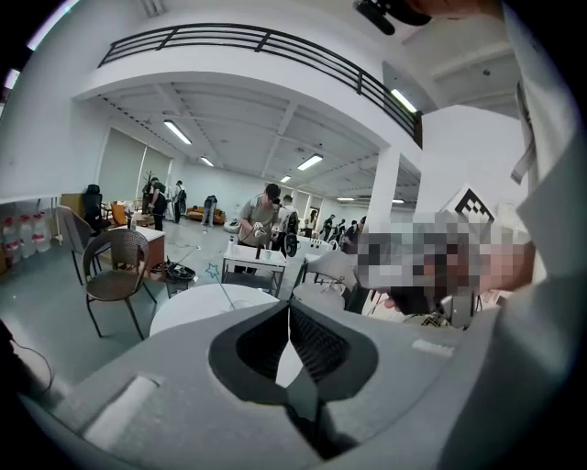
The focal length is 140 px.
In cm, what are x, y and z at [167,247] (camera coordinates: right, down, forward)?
(-278.3, 34.6, 253.1)

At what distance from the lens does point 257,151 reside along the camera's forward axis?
3731 millimetres

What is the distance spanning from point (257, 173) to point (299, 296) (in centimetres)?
507.5

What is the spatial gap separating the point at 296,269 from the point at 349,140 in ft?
10.388

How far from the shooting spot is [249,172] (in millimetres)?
4989

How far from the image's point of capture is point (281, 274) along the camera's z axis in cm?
159.6

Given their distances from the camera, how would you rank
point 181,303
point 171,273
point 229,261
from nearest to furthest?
1. point 181,303
2. point 229,261
3. point 171,273

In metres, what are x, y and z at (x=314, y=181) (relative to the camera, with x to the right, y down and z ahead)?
(0.864, -1.826, 4.746)

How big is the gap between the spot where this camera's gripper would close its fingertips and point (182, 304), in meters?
0.548

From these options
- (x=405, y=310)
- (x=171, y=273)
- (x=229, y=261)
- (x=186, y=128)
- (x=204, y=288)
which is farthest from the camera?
(x=186, y=128)

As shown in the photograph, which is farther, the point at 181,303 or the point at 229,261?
the point at 229,261

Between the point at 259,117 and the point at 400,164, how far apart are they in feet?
9.085

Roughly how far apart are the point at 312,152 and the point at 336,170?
1032 millimetres

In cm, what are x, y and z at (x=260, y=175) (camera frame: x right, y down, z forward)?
(-117.9, -222.4, 516.2)

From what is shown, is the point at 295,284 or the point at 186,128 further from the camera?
the point at 186,128

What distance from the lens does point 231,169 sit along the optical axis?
15.967 feet

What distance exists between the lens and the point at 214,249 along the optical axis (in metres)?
3.301

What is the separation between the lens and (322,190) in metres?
4.852

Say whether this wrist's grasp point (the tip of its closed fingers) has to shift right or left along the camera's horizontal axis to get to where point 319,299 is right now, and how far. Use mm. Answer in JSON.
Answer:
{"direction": "right", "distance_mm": 237}

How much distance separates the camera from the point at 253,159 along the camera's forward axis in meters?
4.450

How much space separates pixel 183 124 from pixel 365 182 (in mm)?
5395

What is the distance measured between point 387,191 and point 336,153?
1.765 metres

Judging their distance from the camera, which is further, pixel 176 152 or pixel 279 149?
pixel 176 152

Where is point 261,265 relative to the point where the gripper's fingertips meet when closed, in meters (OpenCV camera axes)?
(-0.320, 0.320, 1.385)

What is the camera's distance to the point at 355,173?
11.910ft

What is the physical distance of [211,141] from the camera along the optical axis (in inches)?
133.55

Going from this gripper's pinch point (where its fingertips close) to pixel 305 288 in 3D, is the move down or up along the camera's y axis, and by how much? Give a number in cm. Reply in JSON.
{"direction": "down", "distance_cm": 45.9}
